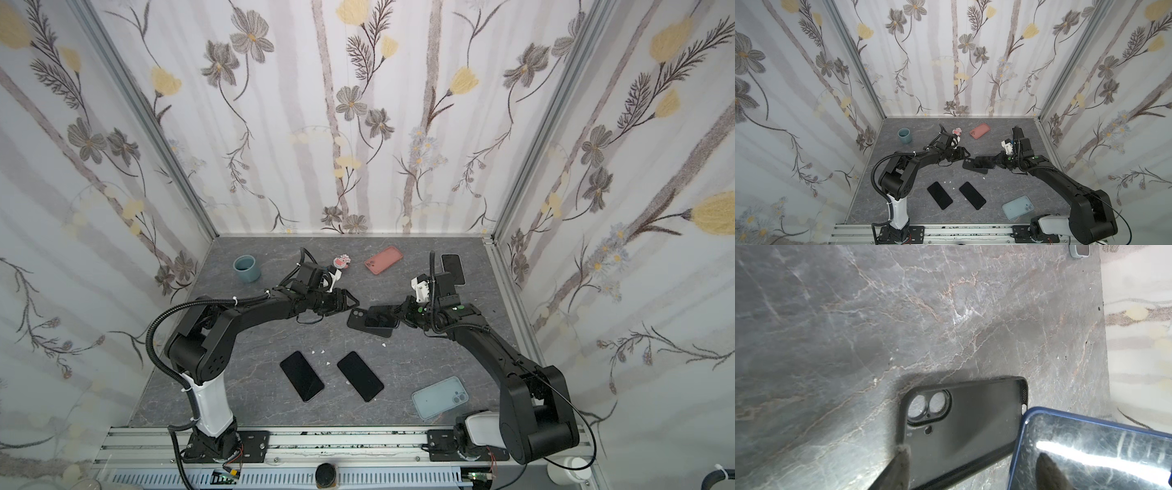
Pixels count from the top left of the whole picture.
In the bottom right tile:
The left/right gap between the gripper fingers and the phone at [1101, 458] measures 87mm to the right.
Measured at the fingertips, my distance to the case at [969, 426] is 88mm.
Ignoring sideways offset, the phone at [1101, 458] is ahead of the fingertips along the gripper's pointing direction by 28mm.
